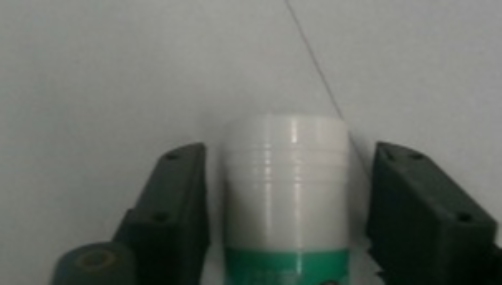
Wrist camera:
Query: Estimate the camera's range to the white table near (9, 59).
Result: 11.5 centimetres
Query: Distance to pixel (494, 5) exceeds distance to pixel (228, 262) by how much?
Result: 3.3 centimetres
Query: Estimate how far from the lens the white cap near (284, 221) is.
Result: 8.3 centimetres
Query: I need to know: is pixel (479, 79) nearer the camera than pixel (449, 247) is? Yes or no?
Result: No
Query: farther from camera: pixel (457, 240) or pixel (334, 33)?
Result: Pixel (334, 33)
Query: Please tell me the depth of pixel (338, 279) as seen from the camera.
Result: 8.5 centimetres
